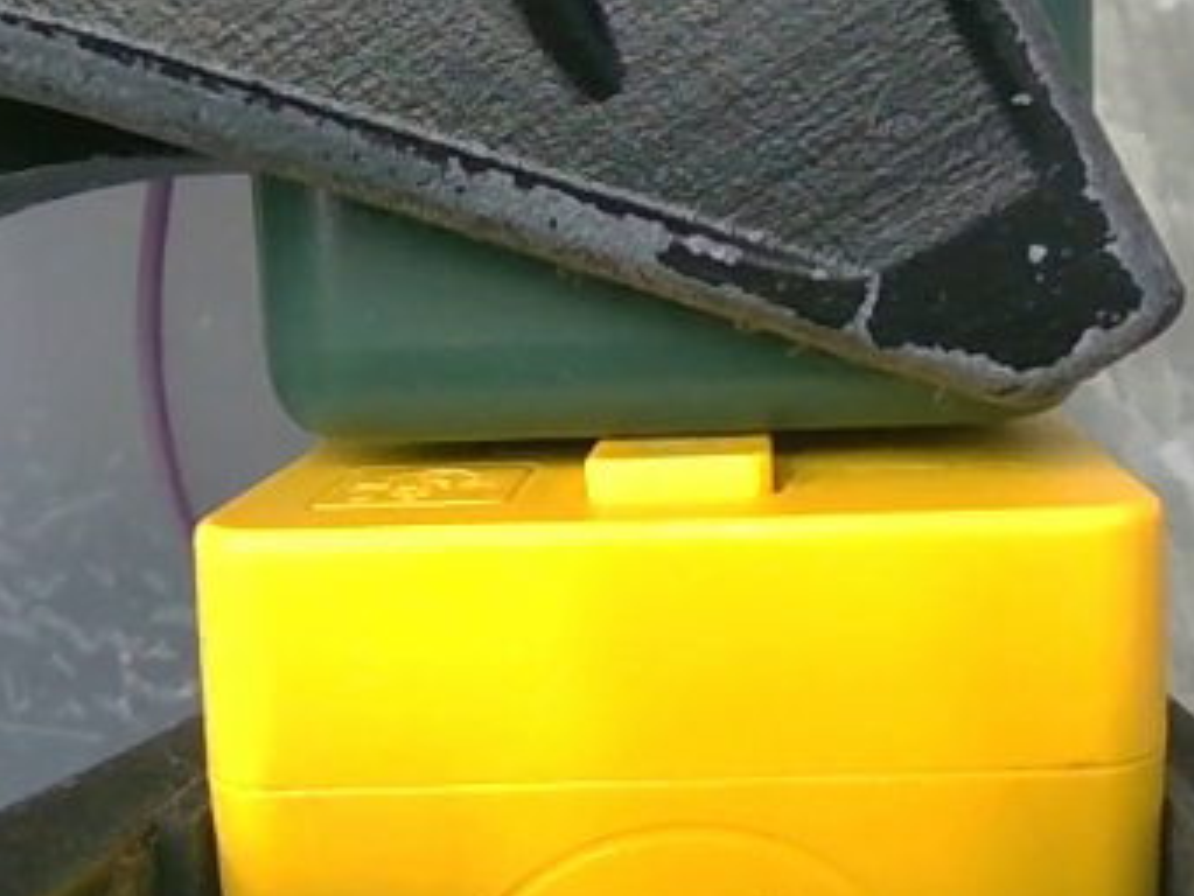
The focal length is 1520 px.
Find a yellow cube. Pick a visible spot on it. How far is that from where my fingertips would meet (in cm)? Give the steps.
Where the fingertips would meet: at (721, 653), depth ≈ 14.9 cm
Yellow cube: at (688, 855), depth ≈ 8.9 cm
Forward = object depth − fingertip depth = 8.9 − 14.9 = -6.0 cm
Right of the fingertips ≈ 0.0 cm
Down from the fingertips ≈ 0.4 cm
Straight-line distance = √(forward² + right² + down²) = √((-6.0)² + 0.0² + 0.4²) = 6.0 cm
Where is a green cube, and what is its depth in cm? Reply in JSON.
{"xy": [568, 348], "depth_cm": 9.5}
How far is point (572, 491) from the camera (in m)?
0.09
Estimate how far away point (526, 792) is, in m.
0.09
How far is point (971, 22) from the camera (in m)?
0.09
